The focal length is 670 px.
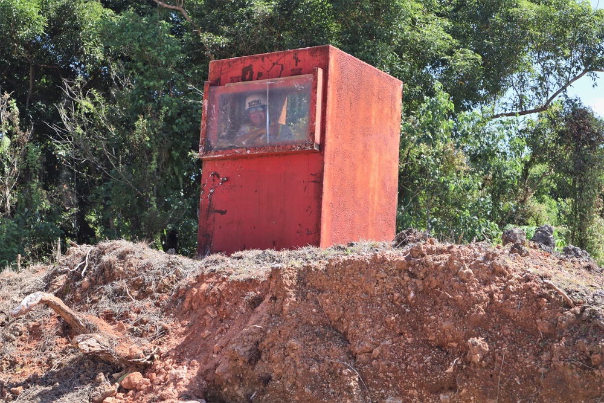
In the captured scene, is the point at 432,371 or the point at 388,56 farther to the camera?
the point at 388,56

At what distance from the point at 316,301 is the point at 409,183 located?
543cm

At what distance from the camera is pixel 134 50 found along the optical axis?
10984 millimetres

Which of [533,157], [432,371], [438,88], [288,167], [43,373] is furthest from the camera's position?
[533,157]

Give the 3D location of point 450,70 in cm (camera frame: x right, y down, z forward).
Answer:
(275, -243, 1248)

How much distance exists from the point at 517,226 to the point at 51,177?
8.01 m

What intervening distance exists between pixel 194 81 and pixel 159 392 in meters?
7.18

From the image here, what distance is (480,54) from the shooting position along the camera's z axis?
44.1 feet

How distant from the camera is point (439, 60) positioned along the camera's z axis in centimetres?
1288

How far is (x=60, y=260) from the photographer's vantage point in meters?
6.81

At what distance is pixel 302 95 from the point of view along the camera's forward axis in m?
6.74

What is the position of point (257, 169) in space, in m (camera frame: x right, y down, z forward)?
(-0.46, -0.33, 7.00)

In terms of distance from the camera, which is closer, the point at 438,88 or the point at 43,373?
the point at 43,373

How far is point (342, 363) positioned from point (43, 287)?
353 cm

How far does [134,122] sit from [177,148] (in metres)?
0.79

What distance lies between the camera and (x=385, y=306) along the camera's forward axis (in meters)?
4.75

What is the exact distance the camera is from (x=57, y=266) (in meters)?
6.72

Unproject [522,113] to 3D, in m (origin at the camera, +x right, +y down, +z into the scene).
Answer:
(4.58, -1.83, 14.00)

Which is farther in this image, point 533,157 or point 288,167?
point 533,157

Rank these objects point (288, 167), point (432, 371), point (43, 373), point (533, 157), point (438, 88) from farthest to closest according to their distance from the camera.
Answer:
point (533, 157), point (438, 88), point (288, 167), point (43, 373), point (432, 371)

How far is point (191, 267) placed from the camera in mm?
6078

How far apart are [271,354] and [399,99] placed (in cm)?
421

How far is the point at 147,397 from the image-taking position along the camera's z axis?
15.9 feet
